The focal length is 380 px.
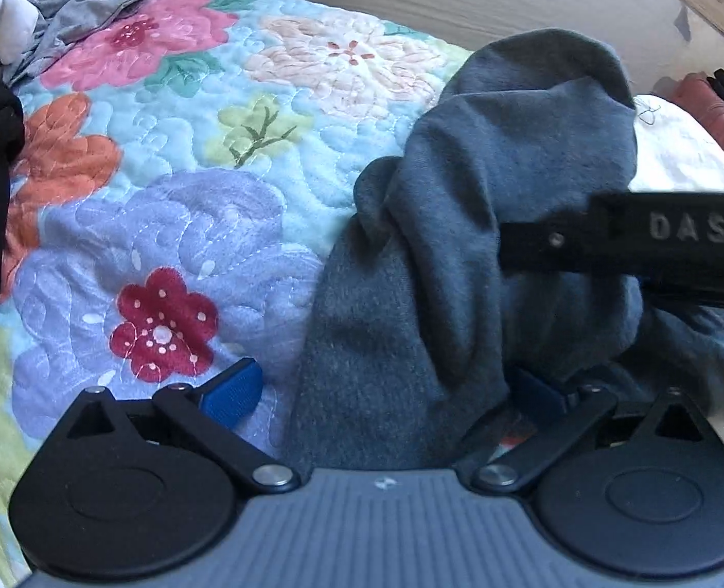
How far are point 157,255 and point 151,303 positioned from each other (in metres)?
0.02

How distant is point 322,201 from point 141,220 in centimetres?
9.6

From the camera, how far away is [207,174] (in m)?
0.19

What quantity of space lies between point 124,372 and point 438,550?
0.15 metres

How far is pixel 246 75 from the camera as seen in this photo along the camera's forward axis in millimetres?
234

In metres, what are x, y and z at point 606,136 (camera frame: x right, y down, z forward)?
(0.129, -0.083, 0.161)

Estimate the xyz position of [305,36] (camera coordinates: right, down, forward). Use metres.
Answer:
(-0.051, -0.215, 0.269)

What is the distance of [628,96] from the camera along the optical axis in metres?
0.18

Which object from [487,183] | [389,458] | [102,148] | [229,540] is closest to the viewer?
[229,540]

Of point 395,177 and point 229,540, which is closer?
point 229,540

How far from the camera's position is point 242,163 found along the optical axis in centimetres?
19.6

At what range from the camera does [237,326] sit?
156mm

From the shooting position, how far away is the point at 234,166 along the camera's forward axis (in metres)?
0.19

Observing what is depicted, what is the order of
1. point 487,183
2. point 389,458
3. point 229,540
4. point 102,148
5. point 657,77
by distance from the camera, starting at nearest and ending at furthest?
point 229,540, point 389,458, point 487,183, point 102,148, point 657,77

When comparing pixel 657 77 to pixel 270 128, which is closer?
pixel 270 128

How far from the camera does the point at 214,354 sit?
151 mm

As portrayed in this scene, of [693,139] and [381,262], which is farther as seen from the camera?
[693,139]

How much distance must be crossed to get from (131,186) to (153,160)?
0.070 ft

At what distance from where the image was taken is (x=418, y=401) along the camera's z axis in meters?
0.13

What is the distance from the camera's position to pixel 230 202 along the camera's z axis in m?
0.18

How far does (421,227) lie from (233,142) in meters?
0.13

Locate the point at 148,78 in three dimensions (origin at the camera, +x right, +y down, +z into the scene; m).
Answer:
(-0.158, -0.153, 0.216)

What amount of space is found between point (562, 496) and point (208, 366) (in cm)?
13.7
